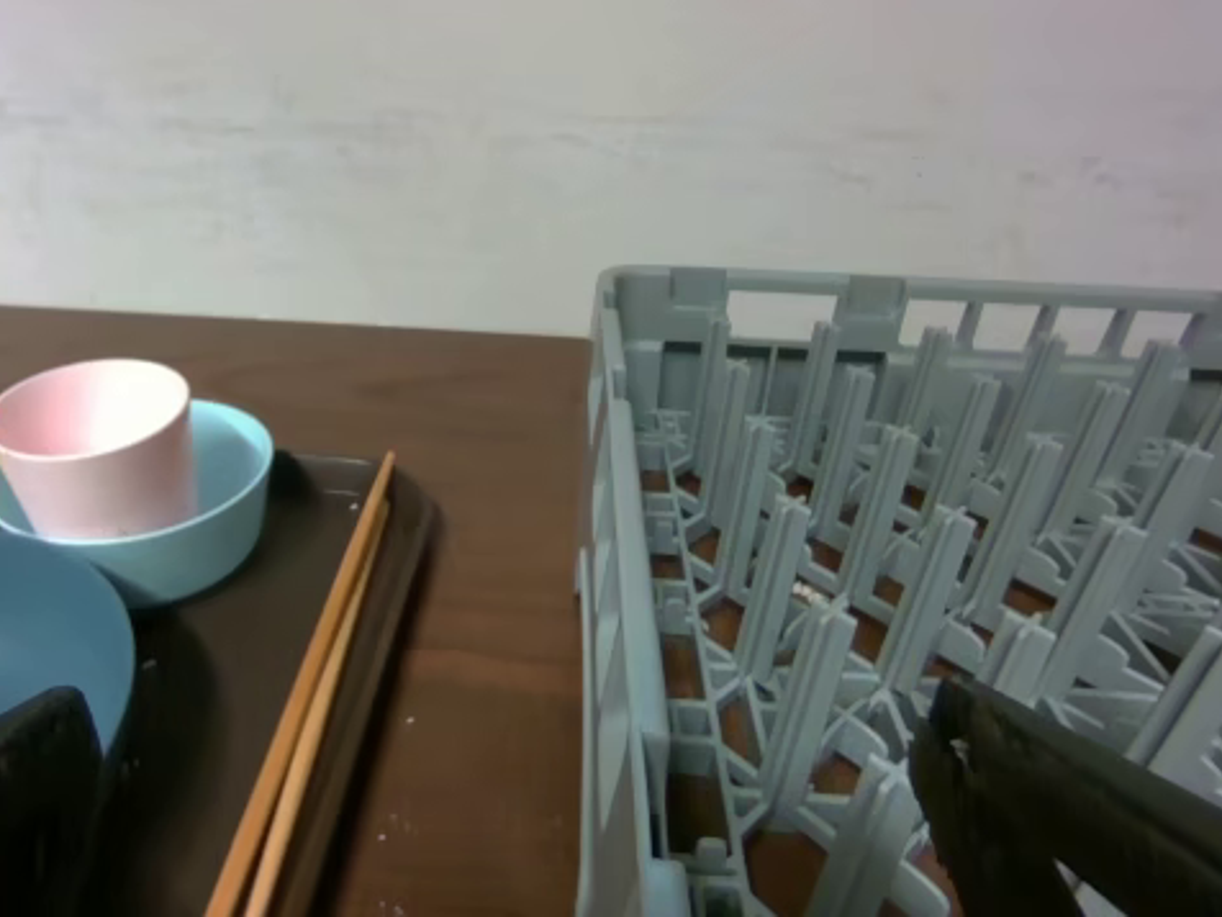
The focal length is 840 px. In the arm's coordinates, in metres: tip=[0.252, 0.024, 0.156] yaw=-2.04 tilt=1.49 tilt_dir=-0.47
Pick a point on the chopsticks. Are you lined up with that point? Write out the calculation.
Chopsticks: pixel (322, 687)
Spot straight below the gripper: below the image
Offset right in the image: about -0.064 m
Offset up in the image: about 0.161 m
Image right, in the arm's axes = (cos(yaw), sin(yaw)) = (cos(-2.04), sin(-2.04)) = (-0.452, -0.892)
Image up, in the arm's axes = (-sin(yaw), cos(yaw)) = (0.892, -0.452)
Move = offset right * image right + offset up * image up = -0.064 * (-0.452, -0.892) + 0.161 * (0.892, -0.452) = (0.173, -0.016) m
New position = tip + move = (0.252, 0.024) + (0.173, -0.016) = (0.425, 0.008) m
Length of the move = sqrt(0.173^2 + (-0.016)^2) = 0.174 m
Lined up (within 0.02 m)? 0.174 >= 0.02, so no
